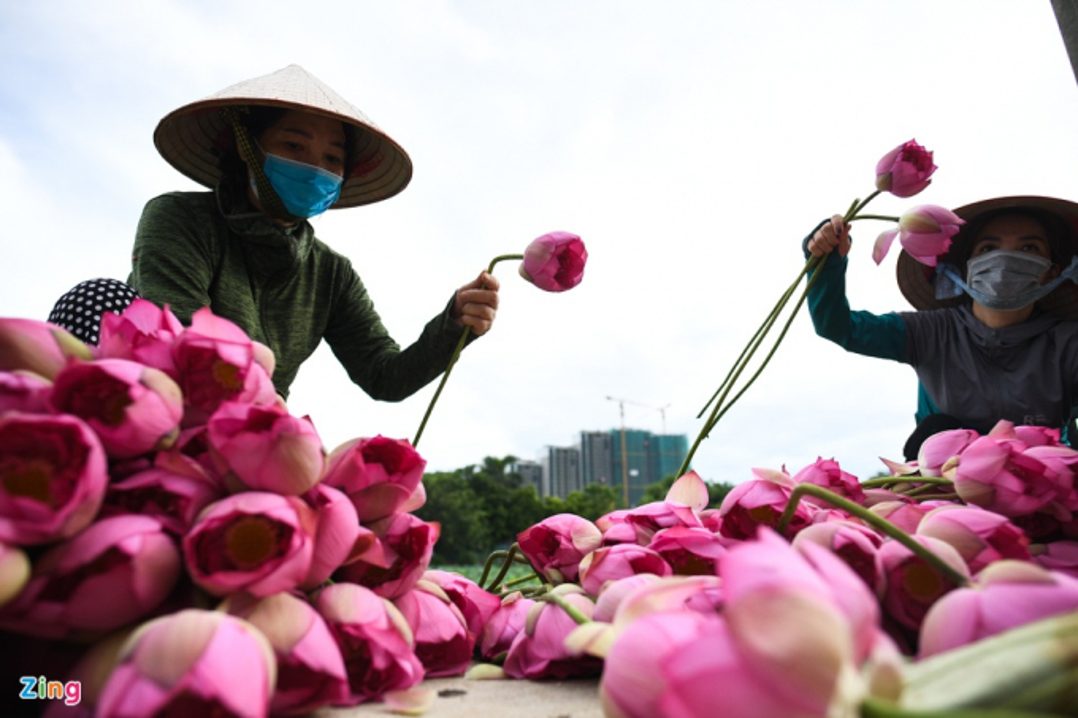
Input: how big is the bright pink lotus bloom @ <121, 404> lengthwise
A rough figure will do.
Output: About 4 inches.
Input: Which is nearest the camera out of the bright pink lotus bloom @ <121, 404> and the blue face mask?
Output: The nearer one is the bright pink lotus bloom.
